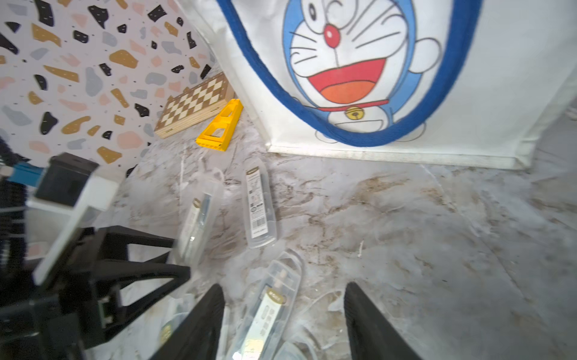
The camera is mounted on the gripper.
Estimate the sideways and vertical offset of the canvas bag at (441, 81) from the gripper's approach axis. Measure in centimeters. The alignment correction needed for the canvas bag at (441, 81) in the gripper frame is 9.9 cm to the right and 8.2 cm up.
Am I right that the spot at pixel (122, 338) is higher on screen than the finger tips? No.
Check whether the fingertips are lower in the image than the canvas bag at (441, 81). Yes.
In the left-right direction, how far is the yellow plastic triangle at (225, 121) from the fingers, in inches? 5.3 in to the left.
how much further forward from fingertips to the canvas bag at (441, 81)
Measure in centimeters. 7.8 cm more.
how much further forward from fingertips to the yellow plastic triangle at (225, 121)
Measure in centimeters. The yellow plastic triangle at (225, 121) is 39.6 cm ahead.
